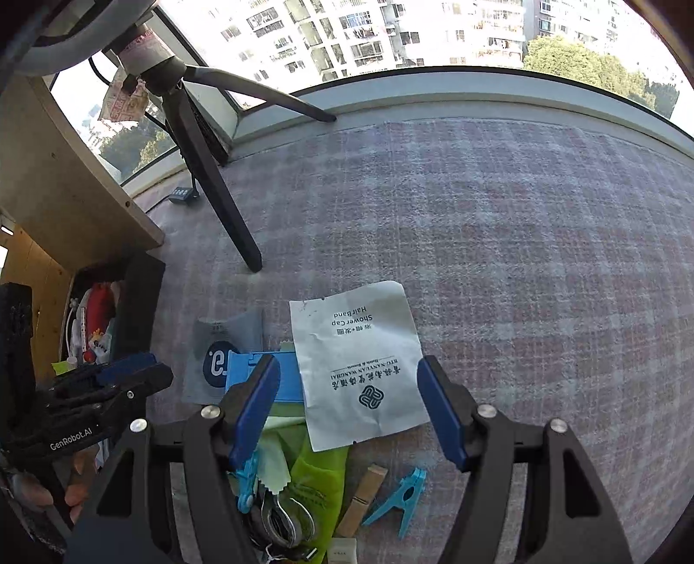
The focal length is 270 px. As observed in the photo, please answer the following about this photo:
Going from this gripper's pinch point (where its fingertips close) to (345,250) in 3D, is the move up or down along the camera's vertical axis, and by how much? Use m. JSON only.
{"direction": "up", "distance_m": 0.065}

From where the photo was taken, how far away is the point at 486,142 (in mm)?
188

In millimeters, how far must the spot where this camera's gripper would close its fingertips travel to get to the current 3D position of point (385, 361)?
27

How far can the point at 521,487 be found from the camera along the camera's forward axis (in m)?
0.107

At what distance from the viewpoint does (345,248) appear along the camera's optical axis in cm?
19.5

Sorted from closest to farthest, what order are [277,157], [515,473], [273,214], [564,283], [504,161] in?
[515,473] < [564,283] < [504,161] < [273,214] < [277,157]

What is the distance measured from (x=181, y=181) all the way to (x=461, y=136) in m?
0.364

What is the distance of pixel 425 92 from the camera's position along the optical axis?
0.688 ft

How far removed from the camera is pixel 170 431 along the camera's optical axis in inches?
2.48

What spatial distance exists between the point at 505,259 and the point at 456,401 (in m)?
0.120

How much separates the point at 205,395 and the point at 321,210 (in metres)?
0.175

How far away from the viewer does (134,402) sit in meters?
0.118

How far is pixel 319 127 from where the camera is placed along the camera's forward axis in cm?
25.1

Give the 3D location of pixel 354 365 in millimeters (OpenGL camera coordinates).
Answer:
(4, -43, -148)

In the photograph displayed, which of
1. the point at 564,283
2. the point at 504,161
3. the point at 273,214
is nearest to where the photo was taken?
the point at 564,283

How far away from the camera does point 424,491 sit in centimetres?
12.7

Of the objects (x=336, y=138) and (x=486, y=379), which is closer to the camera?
(x=486, y=379)

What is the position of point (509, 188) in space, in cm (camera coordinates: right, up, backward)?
(12.7, 7.9, -17.0)

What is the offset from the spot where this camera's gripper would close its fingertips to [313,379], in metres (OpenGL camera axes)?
(-0.021, -0.016, -0.018)

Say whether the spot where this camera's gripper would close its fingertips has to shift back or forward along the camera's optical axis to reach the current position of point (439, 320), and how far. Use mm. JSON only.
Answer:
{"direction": "forward", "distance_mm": 31}

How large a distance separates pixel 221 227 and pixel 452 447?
0.266 m

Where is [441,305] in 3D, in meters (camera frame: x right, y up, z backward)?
(0.060, -0.010, -0.162)

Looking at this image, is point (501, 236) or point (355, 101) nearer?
point (501, 236)

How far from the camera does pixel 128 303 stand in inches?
8.26

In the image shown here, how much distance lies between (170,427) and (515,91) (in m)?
0.365

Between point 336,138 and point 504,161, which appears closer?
point 504,161

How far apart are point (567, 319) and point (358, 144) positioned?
0.228 metres
